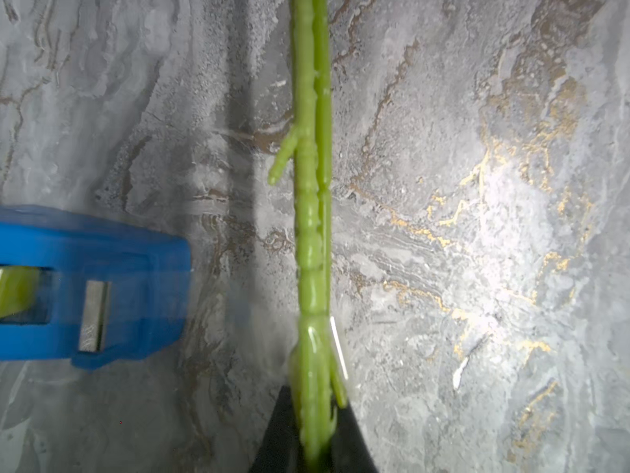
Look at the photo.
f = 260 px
Looking through the camera, pixel (417,75) is about 0.12m away.
The scene depth at pixel (24,104) is 0.14m.
The real-world distance between pixel (87,130) and pixel (99,288) is approximately 0.09m.
From the lens, pixel (99,288) is about 0.10m away.
Measured from the camera, pixel (287,330) is 0.13m away.
distance from pixel (167,255) to pixel (287,330) is roughly 0.06m
The photo places pixel (617,358) at a depth of 0.12m.
